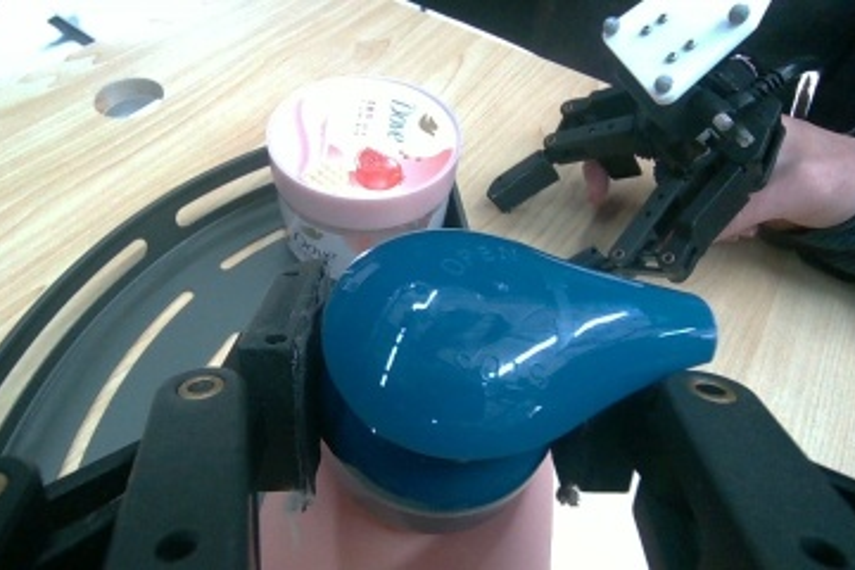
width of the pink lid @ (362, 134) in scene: 0.089 m
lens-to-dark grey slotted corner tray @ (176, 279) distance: 0.284 m
